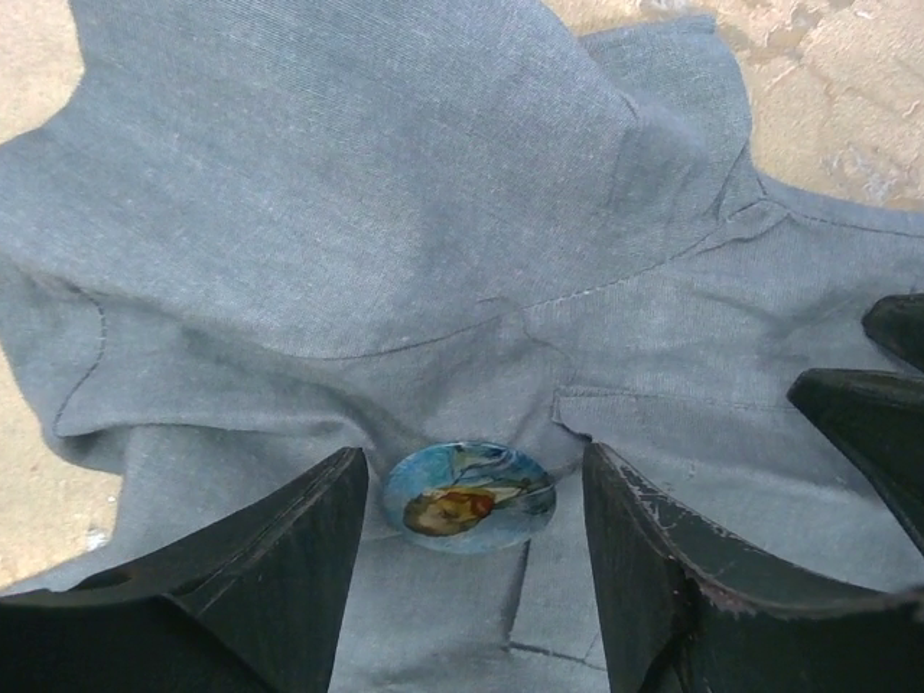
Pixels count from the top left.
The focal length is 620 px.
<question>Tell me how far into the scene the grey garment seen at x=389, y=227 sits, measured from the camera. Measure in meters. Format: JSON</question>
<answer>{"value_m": 0.14}</answer>
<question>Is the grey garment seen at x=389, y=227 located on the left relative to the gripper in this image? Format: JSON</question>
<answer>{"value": true}</answer>
